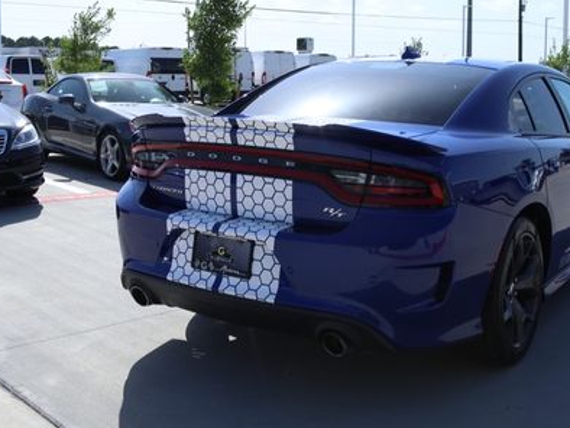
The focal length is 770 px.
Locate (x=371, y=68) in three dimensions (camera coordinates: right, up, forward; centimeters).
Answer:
(49, 83, 433)

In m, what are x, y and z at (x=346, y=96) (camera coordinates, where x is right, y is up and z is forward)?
(0.32, 0.62, 3.99)

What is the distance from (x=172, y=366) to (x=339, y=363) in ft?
2.61

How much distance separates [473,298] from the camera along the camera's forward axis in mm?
3271

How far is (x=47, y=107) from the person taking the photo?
36.6ft

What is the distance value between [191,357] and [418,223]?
1.48 m

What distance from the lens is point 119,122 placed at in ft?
31.2

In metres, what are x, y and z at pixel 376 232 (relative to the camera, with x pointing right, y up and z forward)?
(0.36, -0.07, 3.00)

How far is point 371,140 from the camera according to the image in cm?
306

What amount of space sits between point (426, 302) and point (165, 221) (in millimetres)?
1238

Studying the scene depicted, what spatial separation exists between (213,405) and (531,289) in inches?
64.6

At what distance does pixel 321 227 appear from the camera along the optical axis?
3.12m

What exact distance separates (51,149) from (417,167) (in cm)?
913

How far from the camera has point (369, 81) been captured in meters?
4.12

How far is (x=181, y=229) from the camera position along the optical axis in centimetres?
347

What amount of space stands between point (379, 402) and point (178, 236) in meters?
1.14

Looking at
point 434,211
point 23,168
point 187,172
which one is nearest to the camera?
point 434,211

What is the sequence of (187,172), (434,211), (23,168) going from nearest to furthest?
(434,211) < (187,172) < (23,168)

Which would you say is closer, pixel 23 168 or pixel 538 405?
pixel 538 405

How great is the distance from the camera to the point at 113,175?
965 cm

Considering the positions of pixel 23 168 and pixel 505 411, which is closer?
pixel 505 411

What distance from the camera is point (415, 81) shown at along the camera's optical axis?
401cm

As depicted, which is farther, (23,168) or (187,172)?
(23,168)
